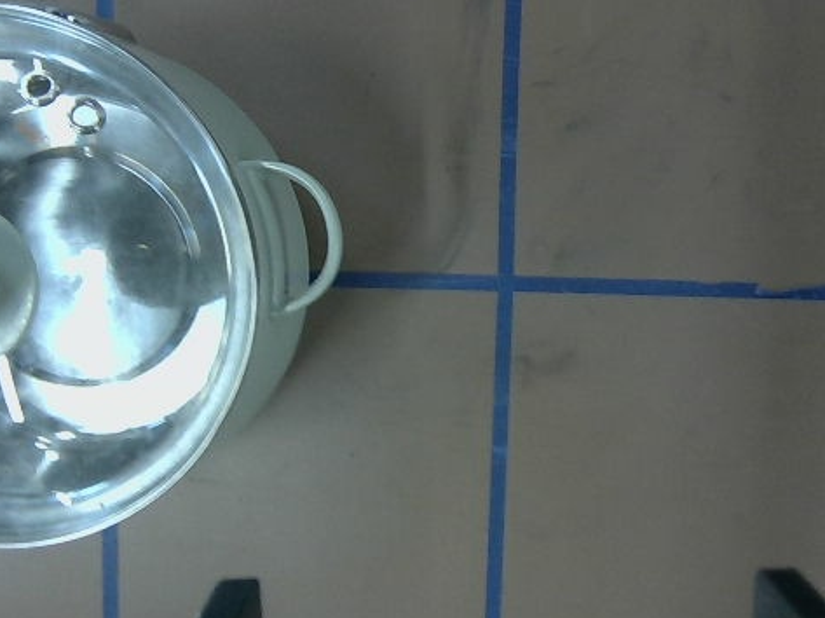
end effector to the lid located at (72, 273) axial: 263 mm.
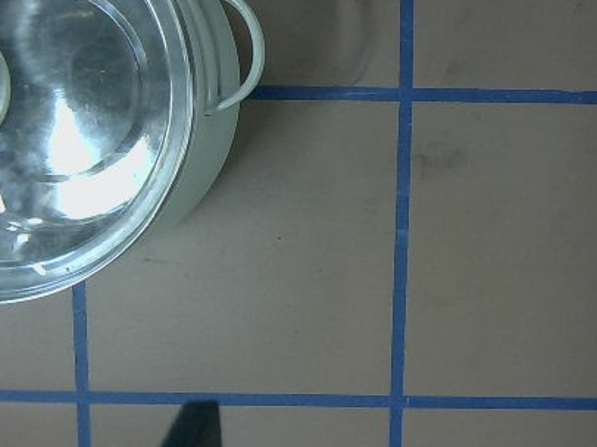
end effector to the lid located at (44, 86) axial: 271 mm.
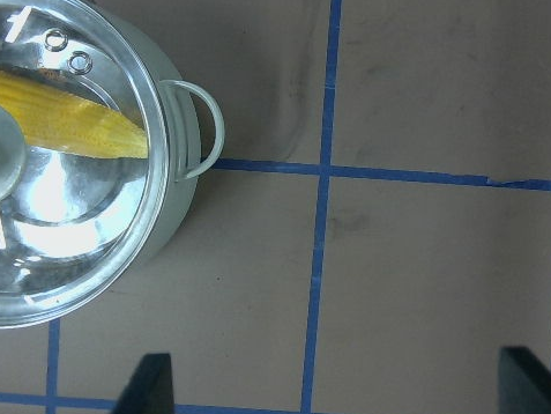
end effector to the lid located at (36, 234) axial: 272 mm.
